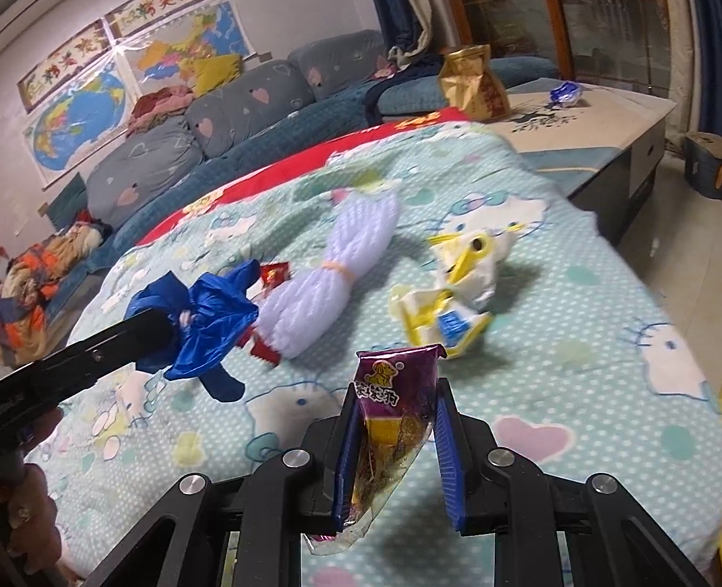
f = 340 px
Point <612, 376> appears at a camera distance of 5.4 in.
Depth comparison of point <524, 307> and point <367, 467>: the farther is point <524, 307>.
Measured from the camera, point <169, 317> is 5.7 in away.
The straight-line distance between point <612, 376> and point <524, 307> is 2.8 in.
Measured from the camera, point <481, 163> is 12.9 in away.
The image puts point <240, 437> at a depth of 7.8 in.
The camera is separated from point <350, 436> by 3.5 in.
